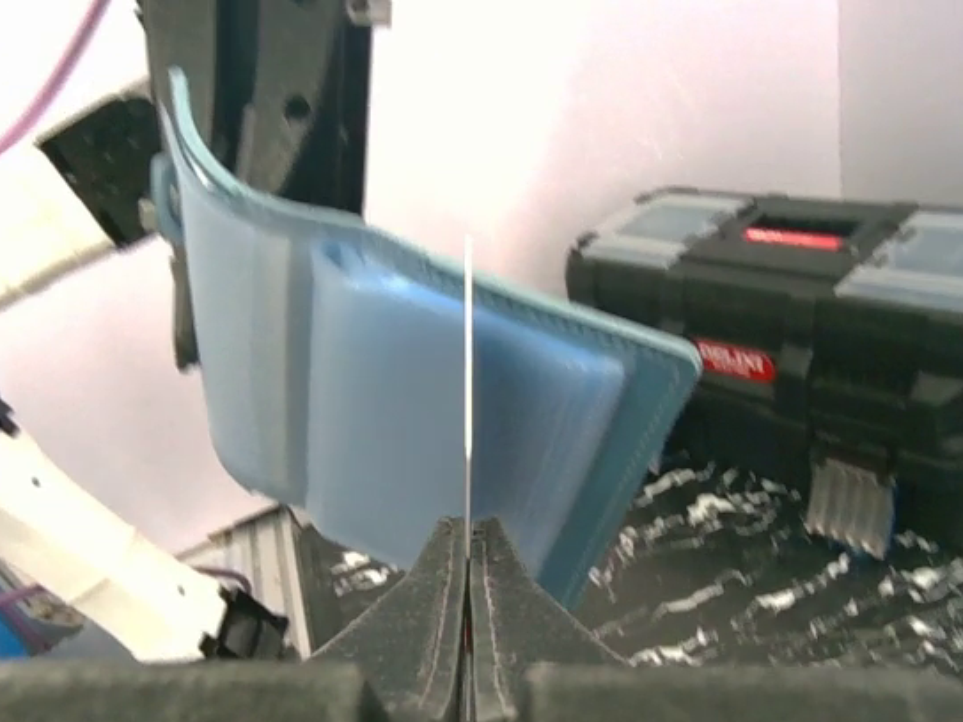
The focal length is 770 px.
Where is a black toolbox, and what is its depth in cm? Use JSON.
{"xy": [892, 327], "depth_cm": 53.0}
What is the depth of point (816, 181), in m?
0.890
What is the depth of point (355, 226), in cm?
15.8
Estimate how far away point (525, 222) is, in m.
0.816
